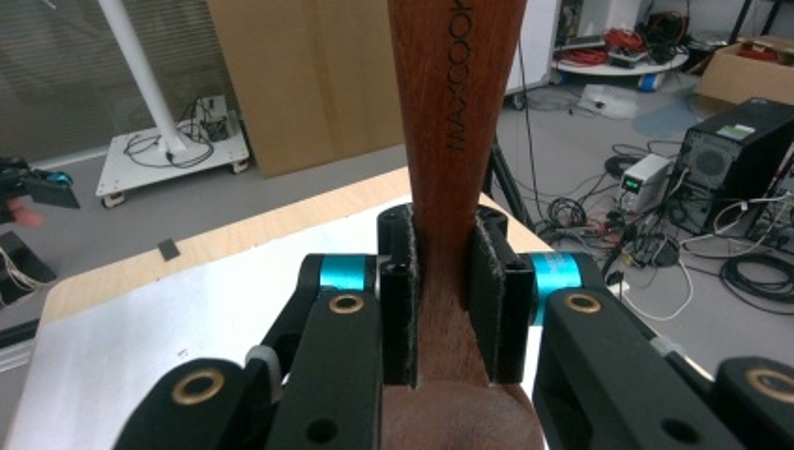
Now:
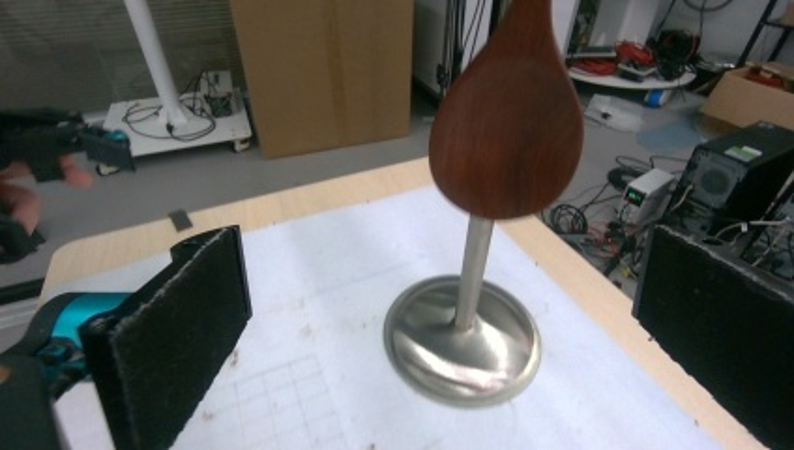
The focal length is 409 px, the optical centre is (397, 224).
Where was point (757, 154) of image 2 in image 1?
[750, 132]
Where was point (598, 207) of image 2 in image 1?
[596, 197]
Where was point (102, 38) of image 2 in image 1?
[98, 75]
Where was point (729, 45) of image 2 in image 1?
[720, 23]
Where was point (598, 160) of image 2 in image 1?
[594, 150]
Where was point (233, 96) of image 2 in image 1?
[228, 119]
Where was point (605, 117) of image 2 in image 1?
[599, 106]
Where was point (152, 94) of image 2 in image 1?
[151, 125]
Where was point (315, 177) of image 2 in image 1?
[313, 191]
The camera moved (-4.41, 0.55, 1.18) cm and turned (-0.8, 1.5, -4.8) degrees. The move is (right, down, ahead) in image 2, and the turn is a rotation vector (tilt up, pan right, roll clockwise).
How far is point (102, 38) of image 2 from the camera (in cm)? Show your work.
In image 1: (98, 75)
Lens distortion: small
With the camera's turn undone = (98, 75) rotated by (0.8, -1.5, 4.8) degrees = (94, 40)
Parallax in x = 94 - 102 = -8 px, too small to triangulate
Estimated depth ≈ 200.9 cm
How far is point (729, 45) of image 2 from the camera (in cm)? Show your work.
In image 1: (720, 23)
Lens distortion: small
With the camera's turn undone = (720, 23) rotated by (0.8, -1.5, 4.8) degrees = (721, 47)
Parallax in x = 721 - 729 = -8 px, too small to triangulate
Estimated depth ≈ 260.5 cm
